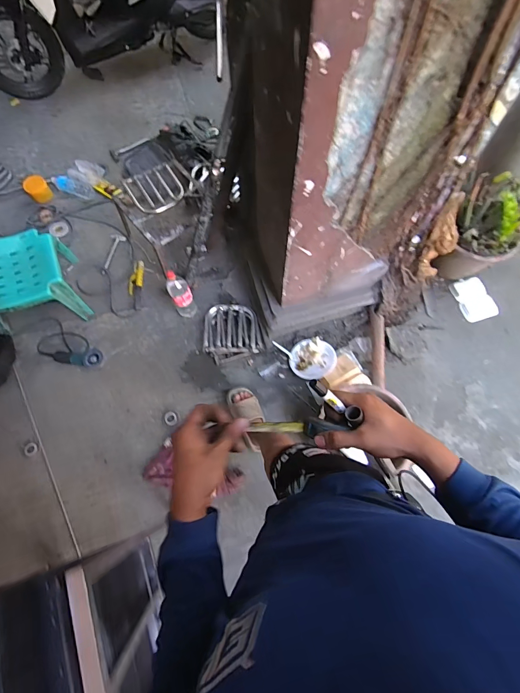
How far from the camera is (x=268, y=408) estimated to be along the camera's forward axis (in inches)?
62.93

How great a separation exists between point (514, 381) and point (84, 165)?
257.6cm

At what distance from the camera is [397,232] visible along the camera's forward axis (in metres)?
1.317

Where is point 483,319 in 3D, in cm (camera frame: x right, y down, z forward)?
(115.3, -14.0, 176.6)

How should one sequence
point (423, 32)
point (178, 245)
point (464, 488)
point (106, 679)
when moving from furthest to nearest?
point (178, 245) → point (423, 32) → point (106, 679) → point (464, 488)

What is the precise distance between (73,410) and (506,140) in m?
2.234

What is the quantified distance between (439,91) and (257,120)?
543 mm

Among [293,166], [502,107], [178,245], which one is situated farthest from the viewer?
[502,107]

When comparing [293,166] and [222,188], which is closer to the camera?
[293,166]

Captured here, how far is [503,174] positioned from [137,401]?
1869 mm

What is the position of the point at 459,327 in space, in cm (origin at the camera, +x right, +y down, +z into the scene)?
(101.6, -9.5, 174.1)

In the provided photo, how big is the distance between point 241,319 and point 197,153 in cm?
108.3

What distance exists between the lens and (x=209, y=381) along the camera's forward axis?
164.3 cm

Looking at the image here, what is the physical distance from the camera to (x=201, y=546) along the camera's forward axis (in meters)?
0.427

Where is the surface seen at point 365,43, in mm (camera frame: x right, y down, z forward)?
(196, -563, 636)

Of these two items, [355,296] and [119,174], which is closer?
[355,296]

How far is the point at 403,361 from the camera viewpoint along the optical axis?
1668 millimetres

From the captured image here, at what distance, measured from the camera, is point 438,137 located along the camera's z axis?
0.902 meters

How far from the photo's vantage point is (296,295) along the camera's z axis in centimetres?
146.6

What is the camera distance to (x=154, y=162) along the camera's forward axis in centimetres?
208.0

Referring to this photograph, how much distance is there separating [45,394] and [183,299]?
775mm

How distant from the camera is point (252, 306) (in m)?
1.726

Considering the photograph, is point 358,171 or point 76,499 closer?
point 358,171
